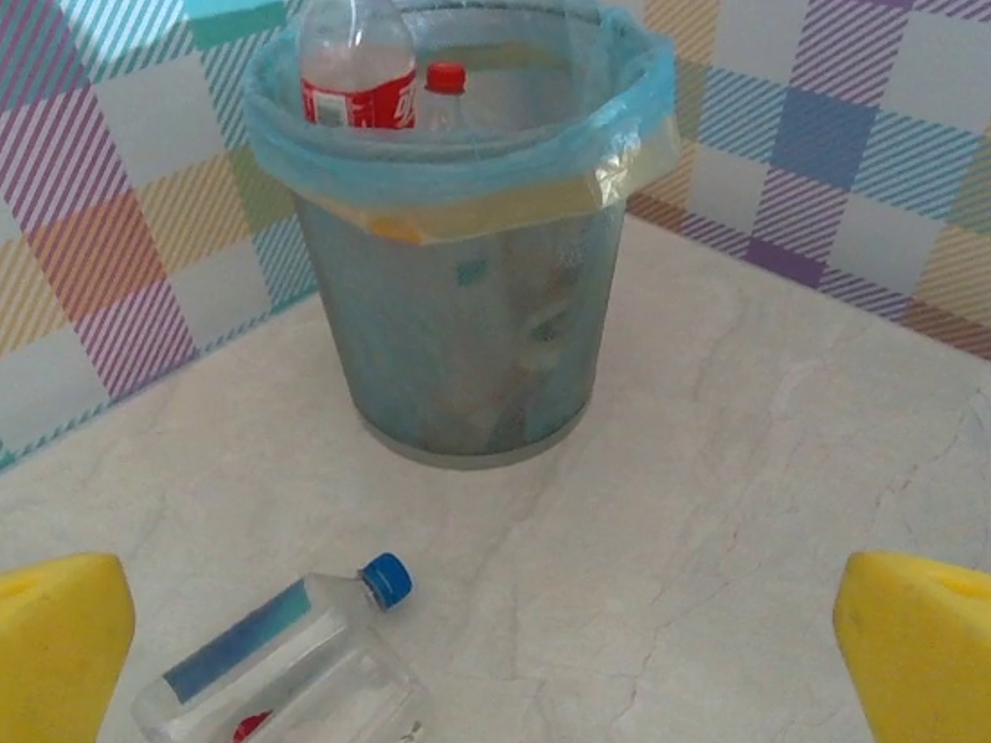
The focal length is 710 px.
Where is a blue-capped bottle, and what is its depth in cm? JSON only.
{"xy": [301, 673], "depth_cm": 39.1}
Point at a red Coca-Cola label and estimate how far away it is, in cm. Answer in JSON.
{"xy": [385, 107], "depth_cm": 37.6}
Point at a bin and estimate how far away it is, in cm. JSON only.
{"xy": [464, 249], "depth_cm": 40.2}
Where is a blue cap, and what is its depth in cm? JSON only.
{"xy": [385, 574], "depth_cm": 43.9}
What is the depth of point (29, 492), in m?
0.549
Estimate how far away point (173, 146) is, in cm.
58.6
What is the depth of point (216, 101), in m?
0.598
